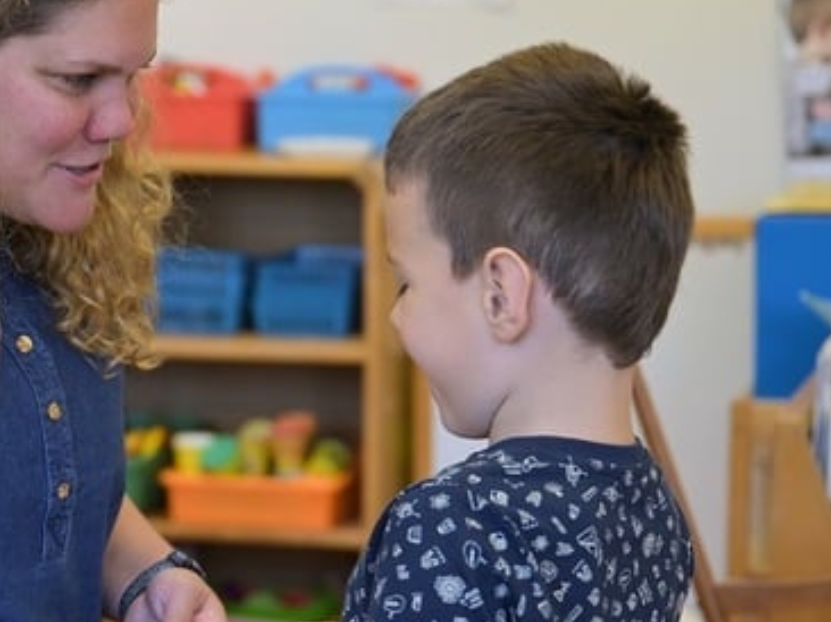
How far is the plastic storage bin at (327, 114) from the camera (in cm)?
469.9
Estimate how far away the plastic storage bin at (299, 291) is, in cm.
477.7
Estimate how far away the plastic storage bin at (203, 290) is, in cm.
484.4
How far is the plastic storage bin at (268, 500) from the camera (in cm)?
473.8
